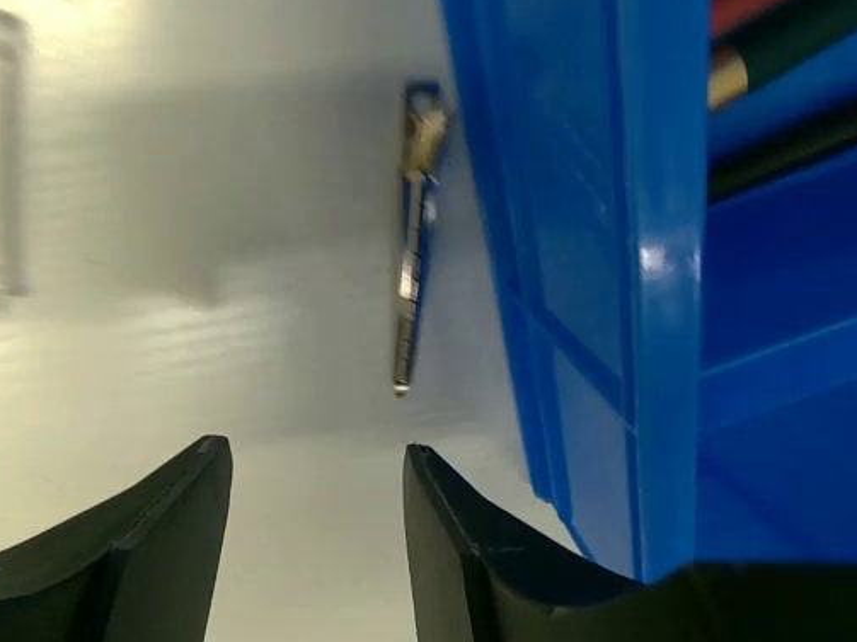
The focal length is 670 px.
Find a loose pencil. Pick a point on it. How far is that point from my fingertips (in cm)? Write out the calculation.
Where the fingertips would meet: pixel (311, 454), depth ≈ 14.9 cm
Loose pencil: pixel (416, 246), depth ≈ 17.2 cm
Ahead = object depth - fingertip depth = 17.2 - 14.9 = 2.3 cm
Right of the fingertips ≈ 2.6 cm
Down from the fingertips ≈ -5.1 cm
Distance = √(ahead² + right² + down²) = √(2.3² + 2.6² + (-5.1)²) = 6.2 cm
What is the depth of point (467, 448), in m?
0.216
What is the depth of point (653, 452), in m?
0.110
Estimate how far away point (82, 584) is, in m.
0.070
